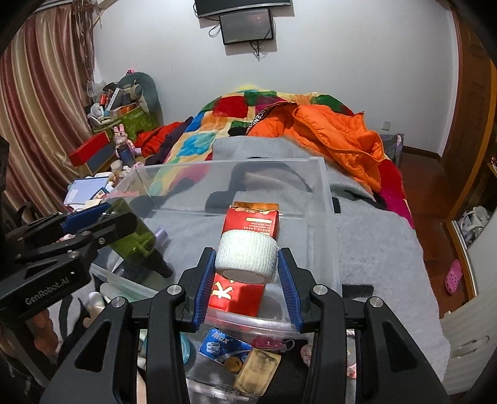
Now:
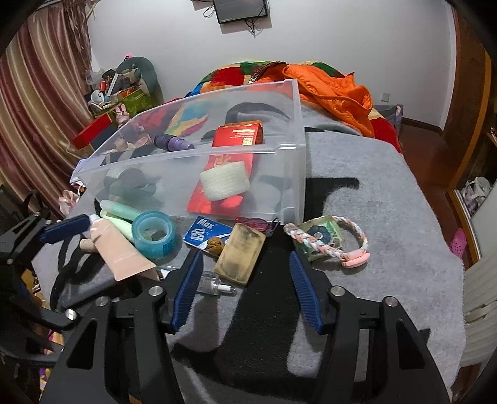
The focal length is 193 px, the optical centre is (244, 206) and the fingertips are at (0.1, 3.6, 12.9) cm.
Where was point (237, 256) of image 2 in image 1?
[255, 377]
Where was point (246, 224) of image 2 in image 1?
[263, 345]
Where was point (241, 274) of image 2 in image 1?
[258, 390]
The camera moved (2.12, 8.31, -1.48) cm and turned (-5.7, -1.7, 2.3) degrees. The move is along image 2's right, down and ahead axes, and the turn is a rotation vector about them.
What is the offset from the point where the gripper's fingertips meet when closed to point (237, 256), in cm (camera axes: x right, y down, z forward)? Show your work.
In image 1: (255, 377)
Lens distortion: too large to triangulate
Estimated depth ≈ 12.8 cm
Right of the camera = (x - centre x) * depth / focal length = (237 - 244) * 12.8 / 193 = -0.5 cm
Down from the camera = (y - centre y) * depth / focal length = (256 - 206) * 12.8 / 193 = 3.3 cm
From the fingertips = (right, down, depth) - fingertips = (-0.5, 3.3, 12.8) - (0.1, 3.6, 12.9) = (-0.6, -0.3, -0.1) cm
Between the fingers? yes
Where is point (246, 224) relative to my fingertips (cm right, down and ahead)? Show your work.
In image 1: (263, 345)
Lens distortion: too large to triangulate
Estimated depth ≈ 14.9 cm
Right of the camera = (x - centre x) * depth / focal length = (246 - 244) * 14.9 / 193 = 0.2 cm
Down from the camera = (y - centre y) * depth / focal length = (224 - 206) * 14.9 / 193 = 1.4 cm
From the fingertips = (right, down, depth) - fingertips = (0.2, 1.4, 14.9) - (0.1, 3.6, 12.9) = (0.1, -2.2, 2.0) cm
Between the fingers? no
